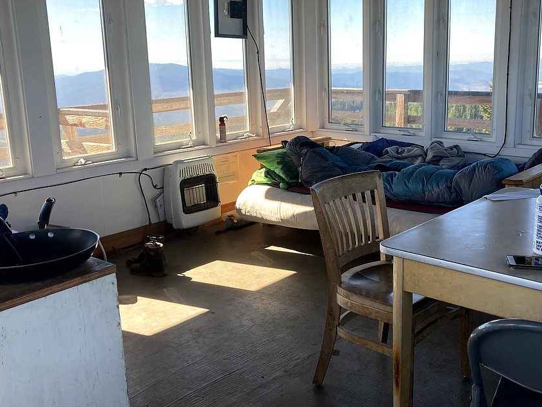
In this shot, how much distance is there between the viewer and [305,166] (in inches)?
177

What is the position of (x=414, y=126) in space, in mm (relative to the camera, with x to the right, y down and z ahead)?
(1356, -727, 5490)

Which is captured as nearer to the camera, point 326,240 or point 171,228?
point 326,240

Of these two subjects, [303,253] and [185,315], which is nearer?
[185,315]

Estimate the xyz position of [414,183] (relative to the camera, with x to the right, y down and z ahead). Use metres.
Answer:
(1.01, -0.14, 4.11)

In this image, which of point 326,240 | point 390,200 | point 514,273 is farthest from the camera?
point 390,200

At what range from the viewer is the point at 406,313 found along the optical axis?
201cm

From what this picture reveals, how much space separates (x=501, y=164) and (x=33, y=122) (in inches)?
127

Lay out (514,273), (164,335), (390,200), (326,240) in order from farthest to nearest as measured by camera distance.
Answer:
(390,200)
(164,335)
(326,240)
(514,273)

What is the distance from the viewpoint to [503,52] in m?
4.69

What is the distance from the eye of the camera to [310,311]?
346 centimetres

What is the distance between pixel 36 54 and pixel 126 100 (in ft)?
2.55

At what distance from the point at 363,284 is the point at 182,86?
3.13m

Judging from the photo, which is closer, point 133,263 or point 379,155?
point 133,263

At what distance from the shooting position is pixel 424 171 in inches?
163

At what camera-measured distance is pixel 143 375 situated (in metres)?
2.86

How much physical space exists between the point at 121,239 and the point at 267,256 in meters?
1.18

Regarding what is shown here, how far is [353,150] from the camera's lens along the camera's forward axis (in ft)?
15.6

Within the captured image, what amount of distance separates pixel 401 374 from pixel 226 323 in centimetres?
146

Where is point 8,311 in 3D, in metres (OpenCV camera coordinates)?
(-0.69, 0.28, 1.61)

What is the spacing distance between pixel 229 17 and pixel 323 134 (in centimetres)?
156

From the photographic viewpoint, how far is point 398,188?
418 centimetres

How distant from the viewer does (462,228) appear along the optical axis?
2.09 m
